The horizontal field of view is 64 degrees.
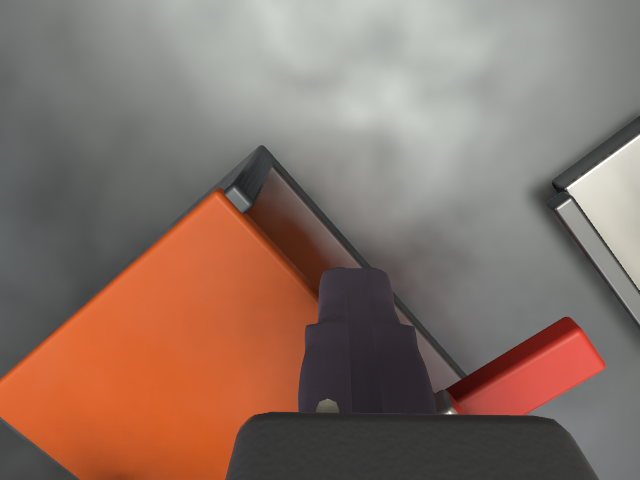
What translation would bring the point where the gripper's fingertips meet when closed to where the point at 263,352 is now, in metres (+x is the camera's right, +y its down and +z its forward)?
(-0.031, 0.022, 0.008)

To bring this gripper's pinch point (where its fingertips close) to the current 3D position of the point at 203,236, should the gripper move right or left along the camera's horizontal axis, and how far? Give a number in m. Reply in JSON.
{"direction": "left", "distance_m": 0.048}

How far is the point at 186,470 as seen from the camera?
0.633 ft

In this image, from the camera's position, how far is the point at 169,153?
0.236m

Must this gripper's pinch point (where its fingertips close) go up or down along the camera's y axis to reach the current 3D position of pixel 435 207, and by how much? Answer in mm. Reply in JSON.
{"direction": "up", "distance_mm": 32}

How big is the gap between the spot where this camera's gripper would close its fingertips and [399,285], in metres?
0.095

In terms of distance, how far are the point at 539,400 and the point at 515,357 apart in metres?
0.015

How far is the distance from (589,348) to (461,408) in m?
0.042

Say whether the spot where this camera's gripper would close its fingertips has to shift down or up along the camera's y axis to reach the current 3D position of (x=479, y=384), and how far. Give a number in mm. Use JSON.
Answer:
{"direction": "down", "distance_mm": 28}

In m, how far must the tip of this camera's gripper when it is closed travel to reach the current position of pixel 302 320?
0.020

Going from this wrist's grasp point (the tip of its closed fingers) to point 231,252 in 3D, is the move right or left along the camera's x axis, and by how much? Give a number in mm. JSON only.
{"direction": "left", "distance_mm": 39}

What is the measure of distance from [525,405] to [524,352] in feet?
0.056

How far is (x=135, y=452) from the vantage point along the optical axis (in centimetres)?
19.0

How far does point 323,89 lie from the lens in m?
0.226

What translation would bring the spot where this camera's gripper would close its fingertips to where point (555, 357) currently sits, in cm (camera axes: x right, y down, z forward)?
(6.0, 1.9, -1.4)

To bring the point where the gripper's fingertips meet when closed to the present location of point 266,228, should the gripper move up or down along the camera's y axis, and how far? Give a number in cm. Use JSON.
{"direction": "up", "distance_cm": 2.2}

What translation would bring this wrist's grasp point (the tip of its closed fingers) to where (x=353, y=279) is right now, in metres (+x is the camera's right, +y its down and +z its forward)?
(-0.001, -0.005, -0.012)

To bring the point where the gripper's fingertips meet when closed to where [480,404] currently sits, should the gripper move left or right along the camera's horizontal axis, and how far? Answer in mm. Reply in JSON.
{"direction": "right", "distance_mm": 39}

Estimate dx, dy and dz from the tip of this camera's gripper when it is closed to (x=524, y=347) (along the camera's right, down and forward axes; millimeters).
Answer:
(53, 17, -8)

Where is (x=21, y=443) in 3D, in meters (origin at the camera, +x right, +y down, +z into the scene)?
(-0.170, 0.116, 0.292)
